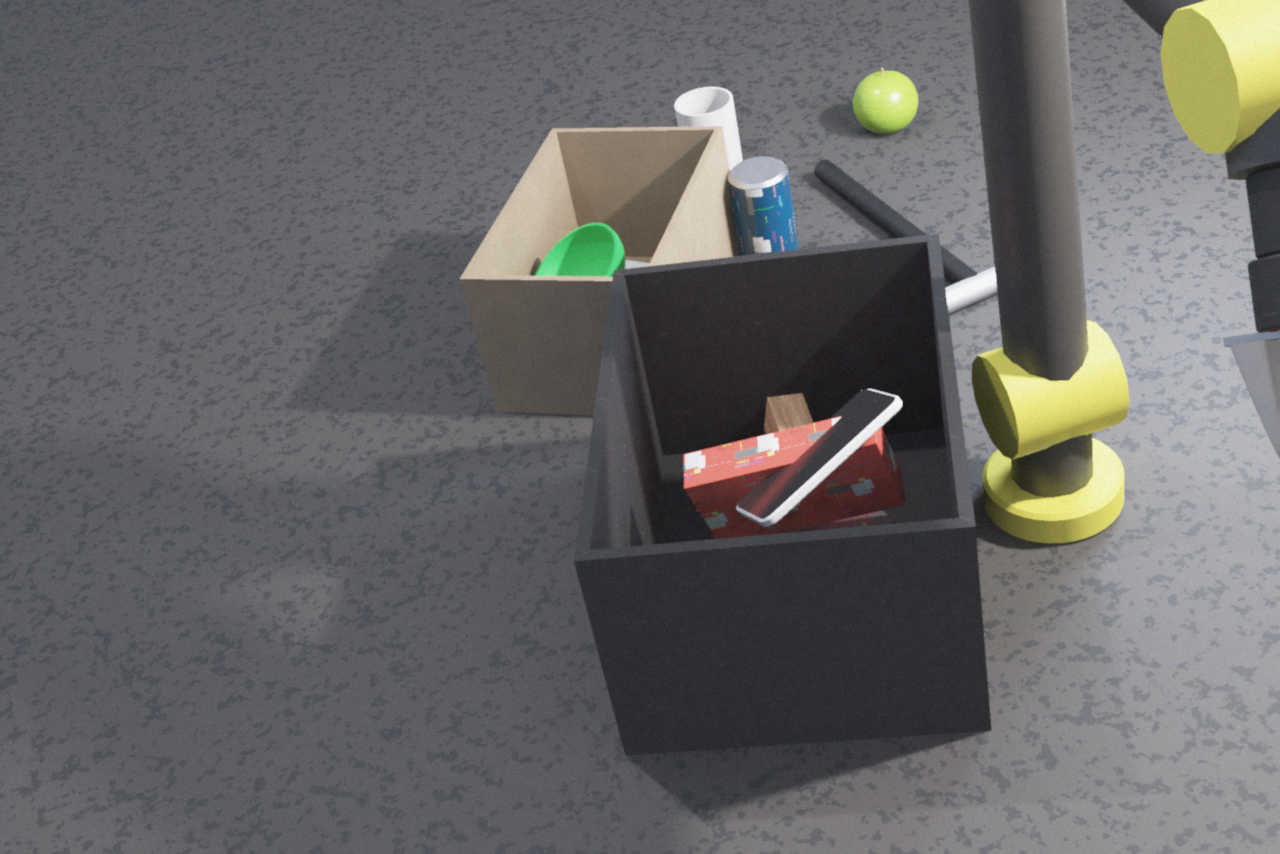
How far away does the box at <769, 454> sit from the point where this was shot?
Options: 149 centimeters | 32 centimeters | 69 centimeters
Answer:
149 centimeters
How far off is the hammer at <899, 226> from whoever took this picture?
Options: 330 centimeters | 546 centimeters | 200 centimeters
Answer:
200 centimeters
I want to know how far the phone at <819, 457> is from the camera.
Options: 45 centimeters | 81 centimeters | 145 centimeters | 261 centimeters
Answer:
145 centimeters
How far apart are the box at <769, 454> and the can at <762, 206> in real space, point to point?
Options: 52 centimeters | 26 centimeters | 220 centimeters | 107 centimeters
Answer:
52 centimeters
Tell me the distance from the camera to the can at <762, 206>.
Options: 275 centimeters | 195 centimeters
Answer:
195 centimeters
Calculate the distance from the phone at <819, 457> to pixel <823, 685>.
Options: 6 centimeters | 11 centimeters | 31 centimeters | 18 centimeters
Answer:
18 centimeters
What is the depth value of pixel <314, 23>?
Options: 279 centimeters | 133 centimeters
Answer:
279 centimeters
